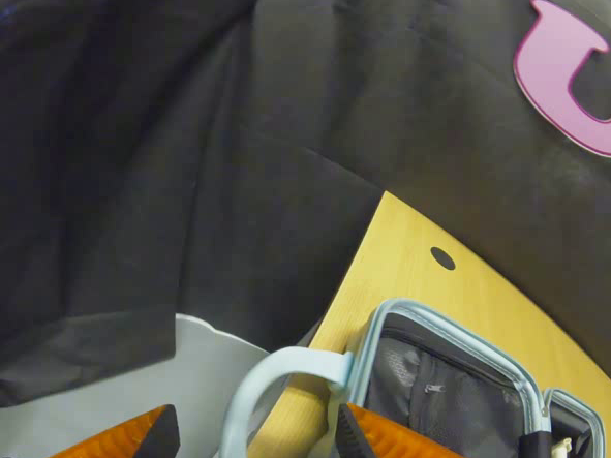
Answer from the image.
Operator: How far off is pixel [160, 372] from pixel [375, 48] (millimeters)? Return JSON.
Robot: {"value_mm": 981}
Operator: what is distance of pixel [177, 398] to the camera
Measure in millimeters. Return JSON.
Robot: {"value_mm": 710}
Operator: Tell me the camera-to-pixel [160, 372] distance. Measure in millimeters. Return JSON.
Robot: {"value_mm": 749}
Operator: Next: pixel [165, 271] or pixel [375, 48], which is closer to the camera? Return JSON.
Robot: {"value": "pixel [375, 48]"}
